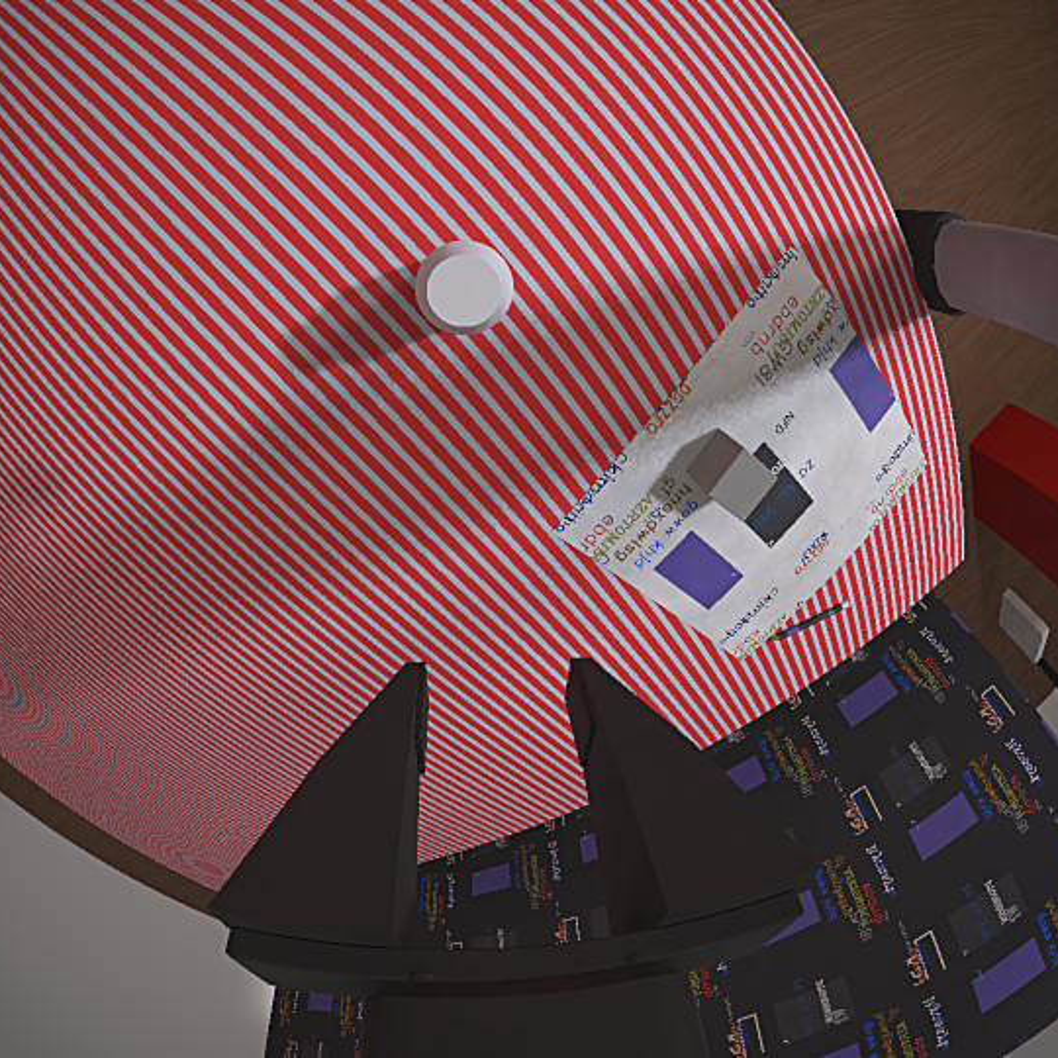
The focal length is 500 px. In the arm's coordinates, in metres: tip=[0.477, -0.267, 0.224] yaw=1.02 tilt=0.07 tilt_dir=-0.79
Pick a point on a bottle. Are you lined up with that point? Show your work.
Bottle: pixel (463, 287)
Where the gripper would land: (478, 425)
Gap right in the image ≈ -0.010 m
Gap up in the image ≈ 0.096 m
Image right, in the arm's axes = (cos(yaw), sin(yaw)) = (cos(1.02), sin(1.02)) = (0.523, 0.852)
Image up, in the arm's axes = (-sin(yaw), cos(yaw)) = (-0.852, 0.523)
Move = gap right · image right + gap up · image up = -0.010 · (0.523, 0.852) + 0.096 · (-0.852, 0.523) = (-0.087, 0.042) m
New position = tip + move = (0.477, -0.267) + (-0.087, 0.042) = (0.390, -0.225) m
Distance to move = √((-0.087)² + 0.042²) = 0.097 m
Lined up (within 0.02 m)? 0.097 ≥ 0.02, so no
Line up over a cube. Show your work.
Cube: pixel (731, 475)
Where the gripper would land: (478, 425)
Gap right in the image ≈ 0.167 m
Gap up in the image ≈ -0.015 m
Image right, in the arm's axes = (cos(yaw), sin(yaw)) = (cos(1.02), sin(1.02)) = (0.523, 0.852)
Image up, in the arm's axes = (-sin(yaw), cos(yaw)) = (-0.852, 0.523)
Move = gap right · image right + gap up · image up = 0.167 · (0.523, 0.852) + (-0.015) · (-0.852, 0.523) = (0.100, 0.134) m
New position = tip + move = (0.477, -0.267) + (0.100, 0.134) = (0.577, -0.133) m
Distance to move = √(0.100² + 0.134²) = 0.167 m
Lined up to begin with (within 0.02 m)? 0.167 ≥ 0.02, so no
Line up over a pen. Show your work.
Pen: pixel (812, 622)
Where the gripper would land: (478, 425)
Gap right in the image ≈ 0.338 m
Gap up in the image ≈ -0.185 m
Image right, in the arm's axes = (cos(yaw), sin(yaw)) = (cos(1.02), sin(1.02)) = (0.523, 0.852)
Image up, in the arm's axes = (-sin(yaw), cos(yaw)) = (-0.852, 0.523)
Move = gap right · image right + gap up · image up = 0.338 · (0.523, 0.852) + (-0.185) · (-0.852, 0.523) = (0.334, 0.191) m
New position = tip + move = (0.477, -0.267) + (0.334, 0.191) = (0.811, -0.076) m
Distance to move = √(0.334² + 0.191²) = 0.385 m
Lined up to begin with (within 0.02 m)? 0.385 ≥ 0.02, so no
